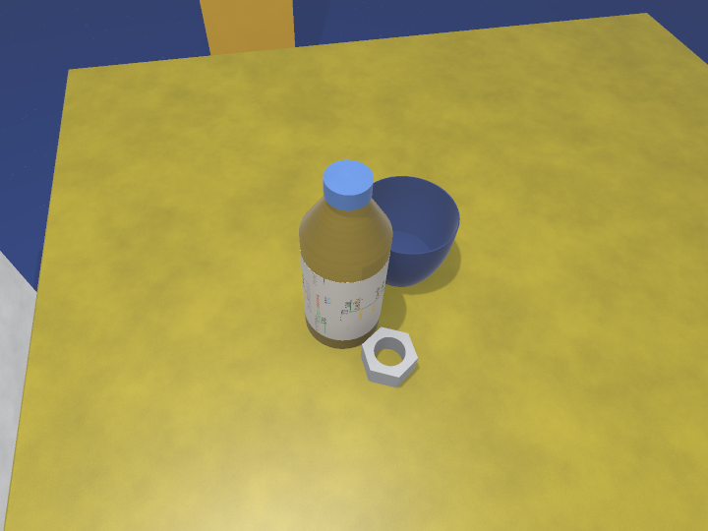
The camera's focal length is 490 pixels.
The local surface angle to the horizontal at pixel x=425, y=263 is 87°.
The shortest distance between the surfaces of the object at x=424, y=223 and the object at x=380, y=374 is 45 mm.
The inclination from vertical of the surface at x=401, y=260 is 1°.
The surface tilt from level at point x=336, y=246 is 60°.
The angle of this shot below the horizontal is 54°.
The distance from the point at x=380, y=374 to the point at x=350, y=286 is 83 mm.
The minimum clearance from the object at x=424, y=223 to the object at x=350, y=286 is 5 mm.
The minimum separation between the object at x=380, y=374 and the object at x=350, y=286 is 5 mm.
